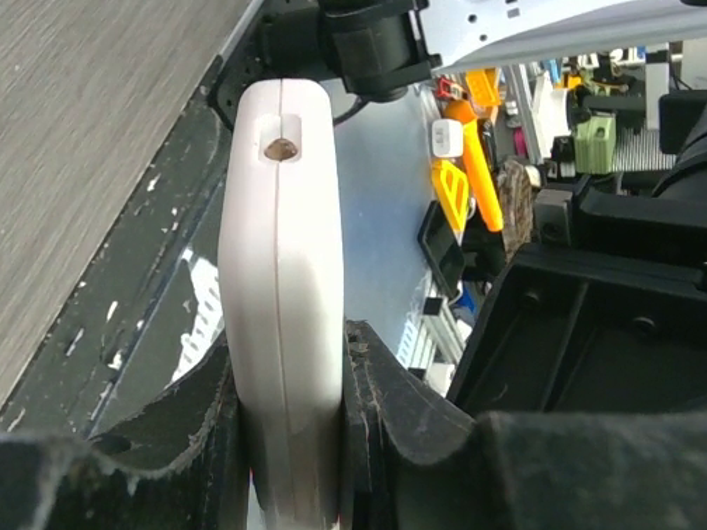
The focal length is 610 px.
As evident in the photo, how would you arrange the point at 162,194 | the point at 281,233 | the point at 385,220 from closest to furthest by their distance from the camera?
the point at 281,233
the point at 162,194
the point at 385,220

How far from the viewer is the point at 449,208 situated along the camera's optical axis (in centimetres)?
93.4

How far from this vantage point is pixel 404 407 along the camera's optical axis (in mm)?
84

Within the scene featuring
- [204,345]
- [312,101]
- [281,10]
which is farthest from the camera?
[281,10]

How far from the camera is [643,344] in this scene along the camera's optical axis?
16.1cm

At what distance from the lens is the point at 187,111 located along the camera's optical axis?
44.7 cm

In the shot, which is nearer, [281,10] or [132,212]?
[132,212]

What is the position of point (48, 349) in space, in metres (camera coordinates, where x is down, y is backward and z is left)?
(0.050, -0.349, 0.181)

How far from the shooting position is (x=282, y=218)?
0.078m

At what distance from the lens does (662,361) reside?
157 mm

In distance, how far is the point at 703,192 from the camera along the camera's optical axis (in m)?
0.178

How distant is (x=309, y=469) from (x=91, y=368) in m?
0.322

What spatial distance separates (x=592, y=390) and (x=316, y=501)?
0.287 feet

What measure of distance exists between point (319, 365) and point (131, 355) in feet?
1.158

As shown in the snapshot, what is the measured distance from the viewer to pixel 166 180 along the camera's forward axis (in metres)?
0.432

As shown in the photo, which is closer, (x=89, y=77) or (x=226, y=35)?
(x=89, y=77)

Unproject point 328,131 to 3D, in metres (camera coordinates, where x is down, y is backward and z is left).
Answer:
(-0.021, -0.093, 0.004)

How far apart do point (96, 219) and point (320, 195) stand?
0.338m

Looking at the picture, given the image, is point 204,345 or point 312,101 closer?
point 312,101

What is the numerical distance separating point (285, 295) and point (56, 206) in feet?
1.065

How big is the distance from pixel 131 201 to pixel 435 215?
0.560m

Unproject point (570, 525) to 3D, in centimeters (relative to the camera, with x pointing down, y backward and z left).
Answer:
(1.3, -3.2, -1.1)

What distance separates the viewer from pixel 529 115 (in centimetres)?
140.0
